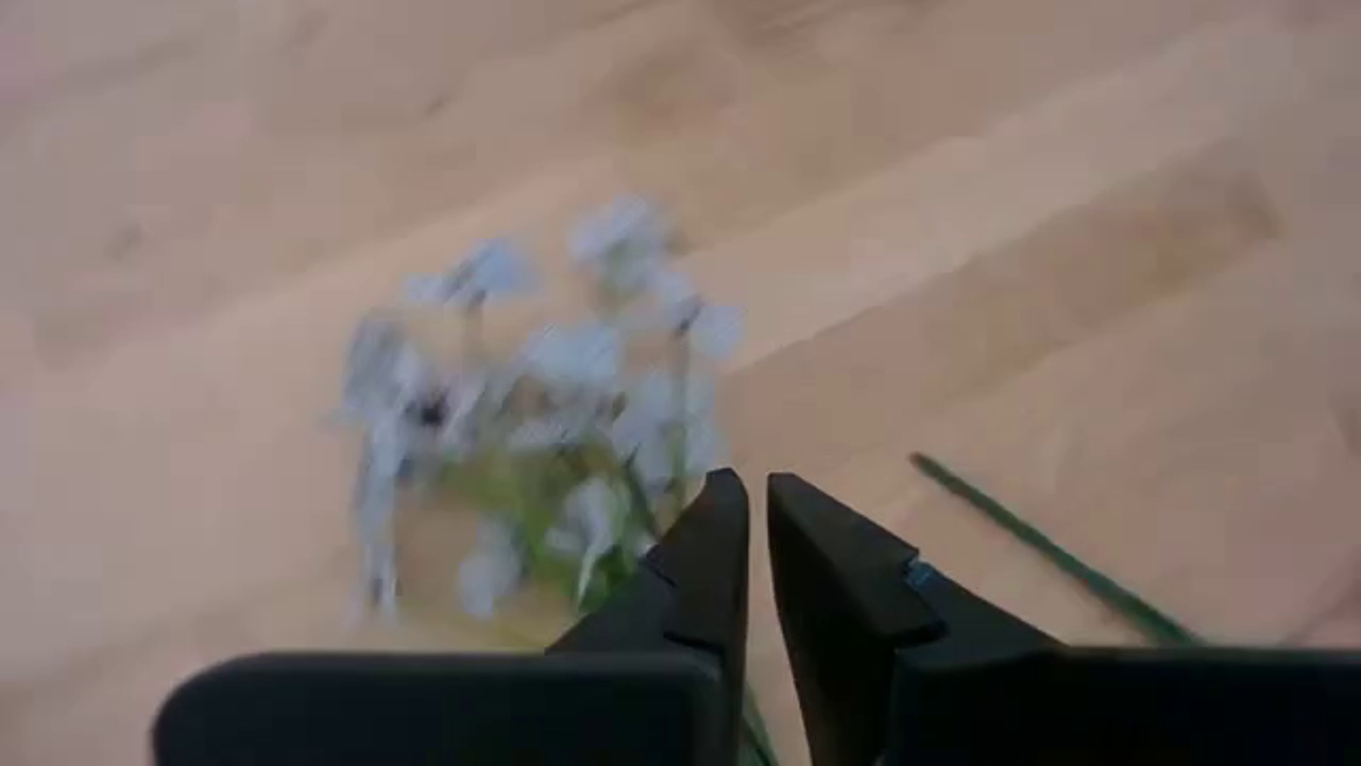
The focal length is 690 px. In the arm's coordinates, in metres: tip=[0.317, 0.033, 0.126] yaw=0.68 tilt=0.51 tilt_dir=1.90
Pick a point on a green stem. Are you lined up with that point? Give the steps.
Green stem: at (1121, 598)
Going straight down, the gripper lands at: (640, 493)
Offset right in the image ≈ 0.193 m
Offset up in the image ≈ -0.043 m
Image right, in the arm's axes = (cos(yaw), sin(yaw)) = (cos(0.68), sin(0.68)) = (0.778, 0.629)
Image up, in the arm's axes = (-sin(yaw), cos(yaw)) = (-0.629, 0.778)
Move = offset right × image right + offset up × image up = 0.193 × (0.778, 0.629) + (-0.043) × (-0.629, 0.778) = (0.177, 0.088) m
Goal = tip + move = (0.317, 0.033) + (0.177, 0.088) = (0.494, 0.121) m
Length of the move = √(0.177² + 0.088²) = 0.198 m
Lined up (within 0.02 m)? 0.198 ≥ 0.02, so no
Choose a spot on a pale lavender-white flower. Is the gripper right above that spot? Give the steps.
Pale lavender-white flower: at (494, 275)
Going straight down, the gripper lands at: (640, 493)
Offset right in the image ≈ -0.054 m
Offset up in the image ≈ 0.080 m
Image right, in the arm's axes = (cos(yaw), sin(yaw)) = (cos(0.68), sin(0.68)) = (0.778, 0.629)
Image up, in the arm's axes = (-sin(yaw), cos(yaw)) = (-0.629, 0.778)
Move = offset right × image right + offset up × image up = -0.054 × (0.778, 0.629) + 0.080 × (-0.629, 0.778) = (-0.092, 0.028) m
Goal = tip + move = (0.317, 0.033) + (-0.092, 0.028) = (0.225, 0.061) m
Length of the move = √((-0.092)² + 0.028²) = 0.096 m
Lined up (within 0.02 m)? 0.096 ≥ 0.02, so no
